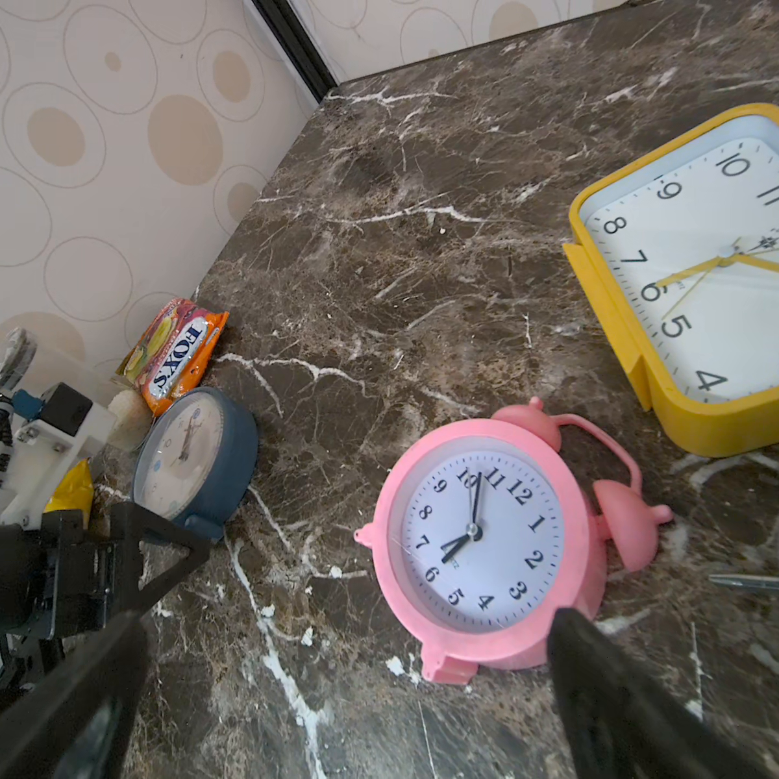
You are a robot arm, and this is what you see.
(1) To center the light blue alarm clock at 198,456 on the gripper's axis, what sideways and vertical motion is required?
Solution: 12.9 centimeters left and 12.9 centimeters down
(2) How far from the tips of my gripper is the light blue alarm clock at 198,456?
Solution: about 30.6 centimeters
